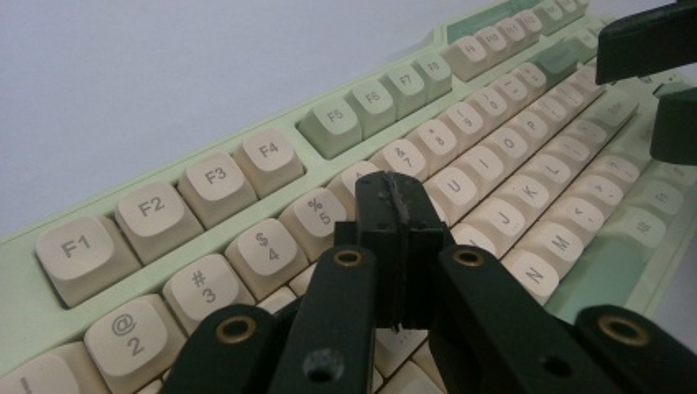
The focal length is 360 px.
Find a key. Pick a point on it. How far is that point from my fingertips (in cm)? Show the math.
Where the fingertips would meet: pixel (380, 203), depth: about 11.2 cm
Key: pixel (155, 219), depth: about 9.5 cm
Ahead = object depth - fingertip depth = 9.5 - 11.2 = -1.7 cm
Right of the fingertips: about -6.2 cm
Down from the fingertips: about 0.4 cm
Distance = sqrt(ahead^2 + right^2 + down^2) = sqrt((-1.7)^2 + (-6.2)^2 + 0.4^2) = 6.4 cm
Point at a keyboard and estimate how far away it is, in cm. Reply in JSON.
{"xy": [485, 117], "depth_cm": 15.0}
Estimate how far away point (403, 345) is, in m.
0.094
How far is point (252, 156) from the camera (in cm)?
11.1
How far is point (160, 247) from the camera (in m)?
0.097
